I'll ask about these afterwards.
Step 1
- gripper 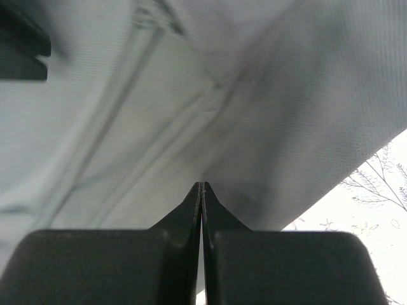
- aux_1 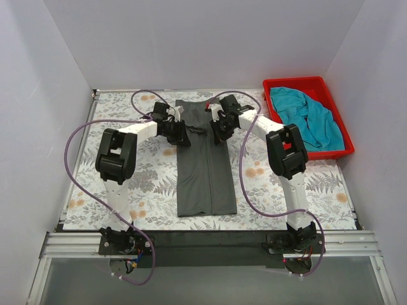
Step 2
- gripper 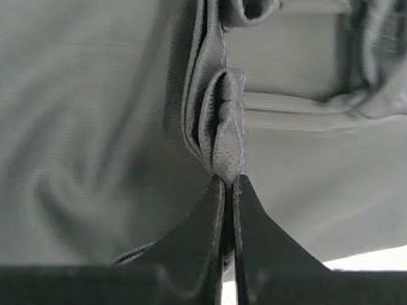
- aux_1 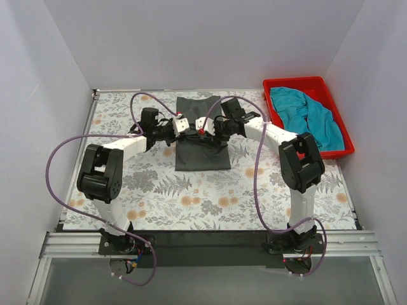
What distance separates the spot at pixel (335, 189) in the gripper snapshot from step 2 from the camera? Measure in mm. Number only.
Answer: 242
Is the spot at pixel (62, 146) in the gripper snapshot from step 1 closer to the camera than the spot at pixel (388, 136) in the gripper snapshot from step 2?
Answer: Yes
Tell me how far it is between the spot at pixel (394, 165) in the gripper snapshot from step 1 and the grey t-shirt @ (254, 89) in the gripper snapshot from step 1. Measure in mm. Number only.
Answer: 80
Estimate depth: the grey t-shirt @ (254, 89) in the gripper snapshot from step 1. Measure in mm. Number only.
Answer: 131
